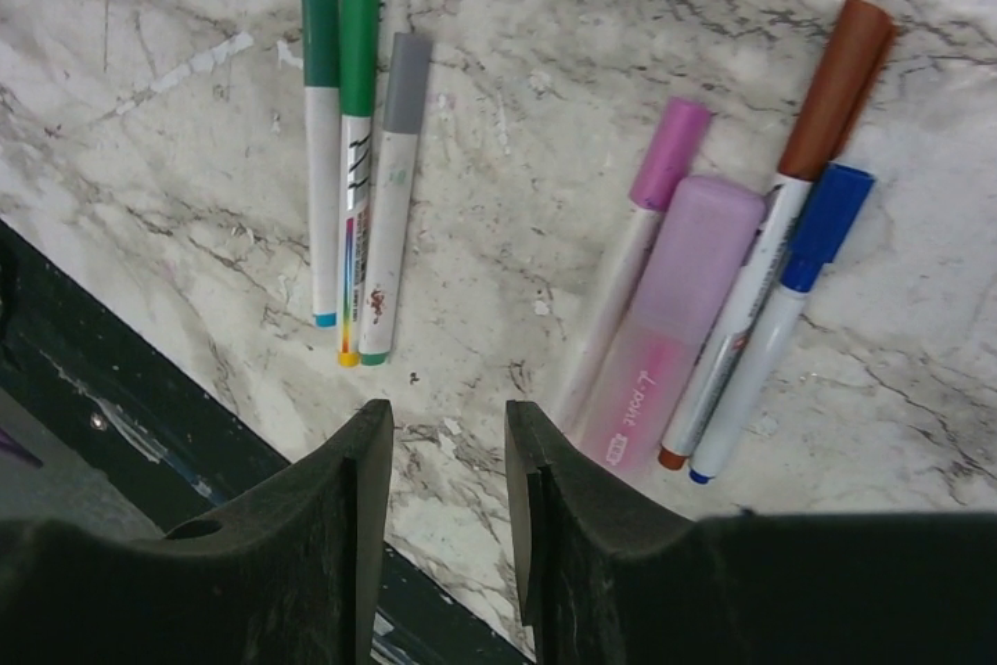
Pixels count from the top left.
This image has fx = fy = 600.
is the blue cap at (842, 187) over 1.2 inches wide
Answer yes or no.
no
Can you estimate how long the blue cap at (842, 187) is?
1.3 inches
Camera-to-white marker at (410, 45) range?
7.7 inches
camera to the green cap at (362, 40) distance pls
7.7 inches
